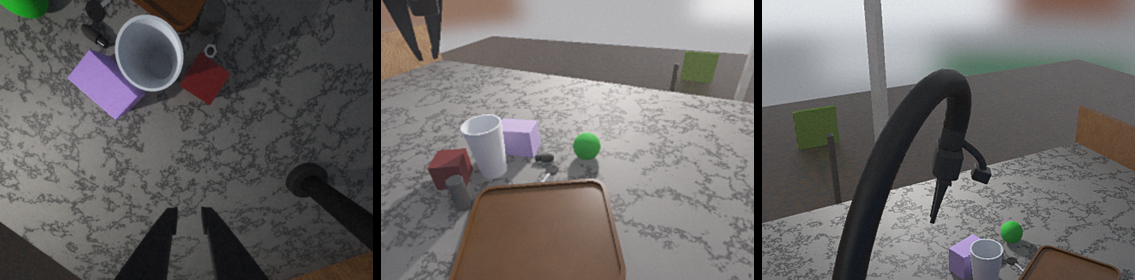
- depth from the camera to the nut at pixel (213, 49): 25 cm
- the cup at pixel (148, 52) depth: 24 cm
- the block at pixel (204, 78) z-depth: 22 cm
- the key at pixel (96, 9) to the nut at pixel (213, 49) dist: 19 cm
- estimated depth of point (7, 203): 35 cm
